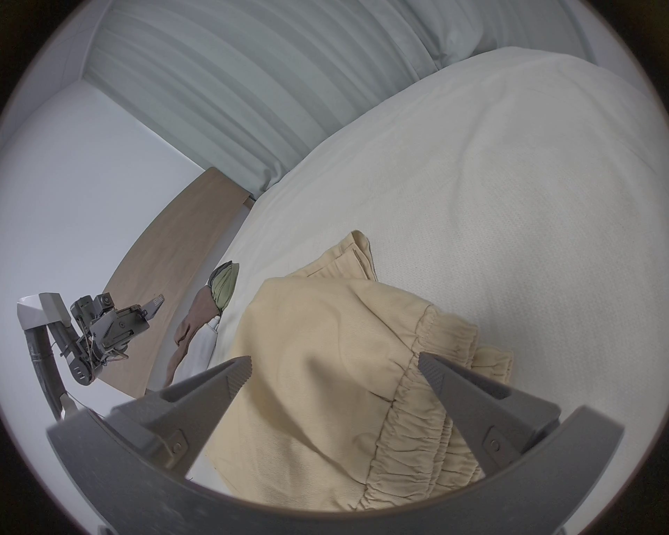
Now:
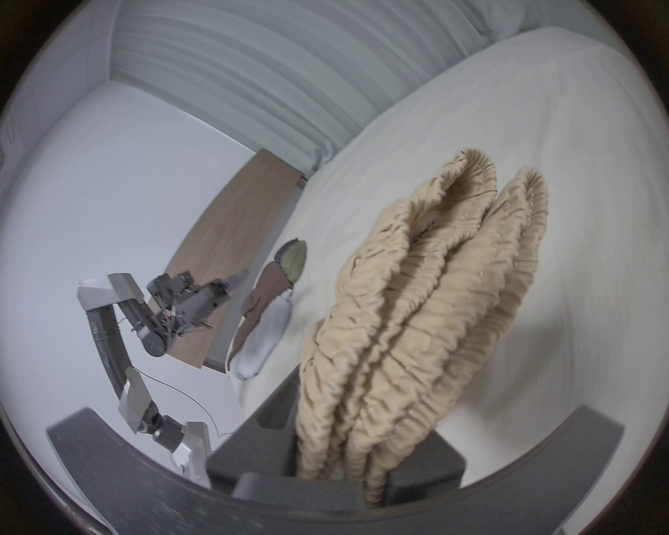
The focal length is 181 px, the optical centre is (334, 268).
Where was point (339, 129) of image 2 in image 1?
[289, 151]
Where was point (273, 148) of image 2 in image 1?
[223, 167]
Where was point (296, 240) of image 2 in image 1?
[229, 263]
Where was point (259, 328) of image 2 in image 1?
[187, 359]
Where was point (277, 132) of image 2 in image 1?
[228, 151]
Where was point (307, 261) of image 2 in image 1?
[236, 286]
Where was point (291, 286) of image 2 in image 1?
[219, 313]
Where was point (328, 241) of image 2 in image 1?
[255, 265]
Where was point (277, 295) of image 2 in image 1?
[205, 323]
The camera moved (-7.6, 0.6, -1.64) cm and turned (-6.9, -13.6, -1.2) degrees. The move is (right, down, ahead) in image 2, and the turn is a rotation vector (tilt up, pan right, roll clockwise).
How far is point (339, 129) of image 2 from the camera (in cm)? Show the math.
Same point in image 1: (289, 151)
Lens distortion: too large to triangulate
Depth by eye ≈ 101.0 cm
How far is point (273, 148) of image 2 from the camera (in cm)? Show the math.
Same point in image 1: (223, 167)
Lens distortion: too large to triangulate
Depth by eye ≈ 117.0 cm
